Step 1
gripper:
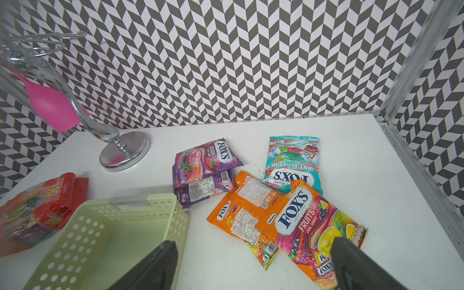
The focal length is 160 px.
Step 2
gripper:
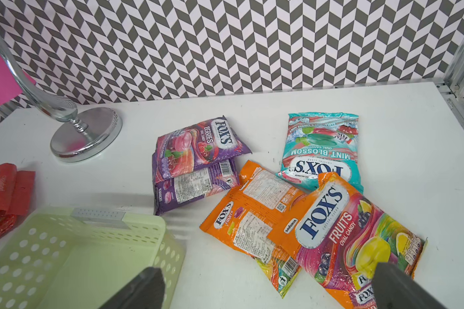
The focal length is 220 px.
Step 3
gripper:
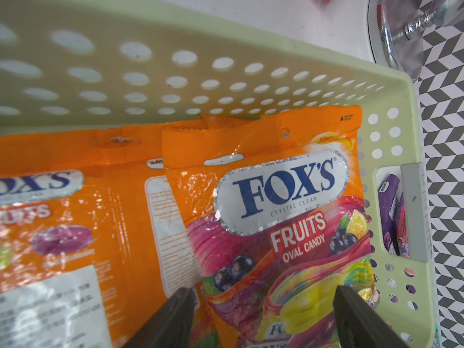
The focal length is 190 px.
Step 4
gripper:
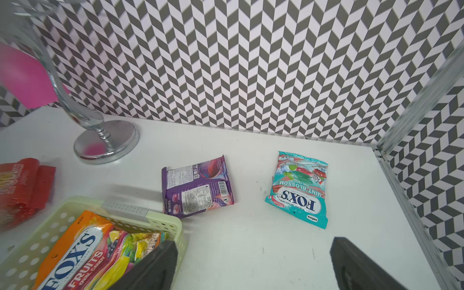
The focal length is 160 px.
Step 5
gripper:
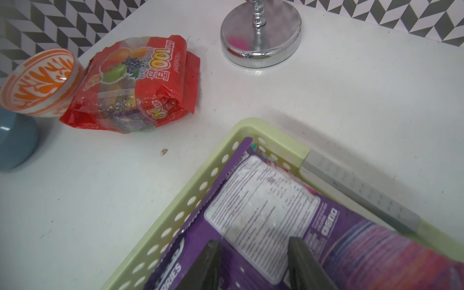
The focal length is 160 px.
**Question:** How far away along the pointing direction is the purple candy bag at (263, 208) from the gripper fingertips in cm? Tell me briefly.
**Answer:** The purple candy bag at (263, 208): 2.6 centimetres.

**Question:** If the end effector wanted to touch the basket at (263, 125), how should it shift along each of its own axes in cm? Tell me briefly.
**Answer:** 1.8 centimetres right, 4.2 centimetres up and 7.8 centimetres forward in the hand's frame.

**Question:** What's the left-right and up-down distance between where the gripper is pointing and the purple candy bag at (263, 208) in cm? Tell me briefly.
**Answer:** 1.5 centimetres right and 0.1 centimetres up, roughly.

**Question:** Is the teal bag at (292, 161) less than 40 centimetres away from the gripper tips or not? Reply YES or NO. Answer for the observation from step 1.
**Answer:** YES

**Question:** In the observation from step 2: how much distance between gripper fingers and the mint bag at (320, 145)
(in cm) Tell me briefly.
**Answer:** About 32.1 centimetres.

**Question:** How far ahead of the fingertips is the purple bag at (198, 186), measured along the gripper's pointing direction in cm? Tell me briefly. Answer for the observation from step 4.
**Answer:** Around 24.0 centimetres forward.

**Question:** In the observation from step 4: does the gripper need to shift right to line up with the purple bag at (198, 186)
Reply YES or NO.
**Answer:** NO

